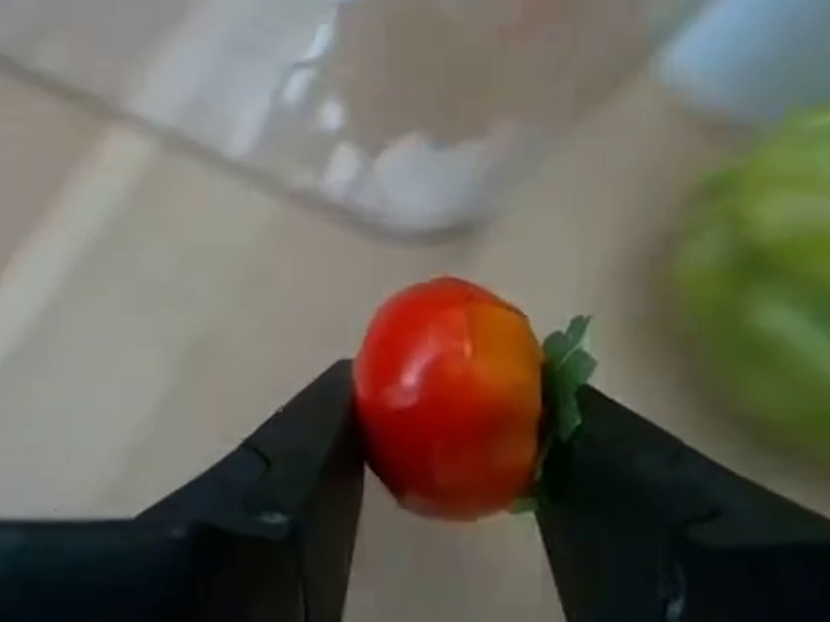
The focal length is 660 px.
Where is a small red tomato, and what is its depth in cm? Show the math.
Position in the image: (445, 396)
Endpoints: (429, 516), (496, 296)
Size in pixels = √((496 - 429)² + (516 - 296)²) = 230 px
Physical size ≈ 3.0 cm
Distance from the camera = focal length × physical size / size in pixels = 660 × 3.0 / 230 = 8.6 cm
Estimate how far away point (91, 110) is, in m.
0.16
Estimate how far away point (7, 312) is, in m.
0.14
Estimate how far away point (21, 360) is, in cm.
13.4
